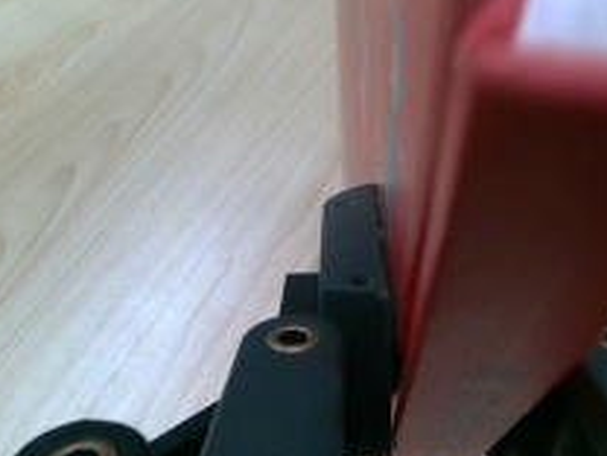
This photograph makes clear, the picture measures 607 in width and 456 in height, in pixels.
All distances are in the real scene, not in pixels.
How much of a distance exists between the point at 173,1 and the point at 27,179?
16.8 cm

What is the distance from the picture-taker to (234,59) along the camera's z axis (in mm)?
405

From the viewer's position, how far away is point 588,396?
6.6cm

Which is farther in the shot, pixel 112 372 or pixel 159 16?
pixel 159 16

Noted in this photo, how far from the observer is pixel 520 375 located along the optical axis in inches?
2.51

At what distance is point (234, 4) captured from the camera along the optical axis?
0.435 meters

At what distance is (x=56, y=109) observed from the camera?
35.3 centimetres

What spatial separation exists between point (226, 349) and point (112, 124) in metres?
0.148

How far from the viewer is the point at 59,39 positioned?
38.3 centimetres

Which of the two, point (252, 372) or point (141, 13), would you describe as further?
point (141, 13)

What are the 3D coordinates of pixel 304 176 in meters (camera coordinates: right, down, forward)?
(0.002, -0.029, 0.361)

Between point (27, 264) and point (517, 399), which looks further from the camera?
point (27, 264)

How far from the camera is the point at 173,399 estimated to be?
26.9 centimetres

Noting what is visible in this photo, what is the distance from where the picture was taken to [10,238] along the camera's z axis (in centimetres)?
30.1

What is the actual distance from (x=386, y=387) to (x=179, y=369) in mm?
212

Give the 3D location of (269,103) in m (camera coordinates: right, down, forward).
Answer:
(-0.020, -0.076, 0.389)

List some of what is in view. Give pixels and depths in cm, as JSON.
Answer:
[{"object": "red cover", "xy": [553, 173], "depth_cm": 3.8}]

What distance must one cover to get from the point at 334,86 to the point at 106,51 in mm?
140
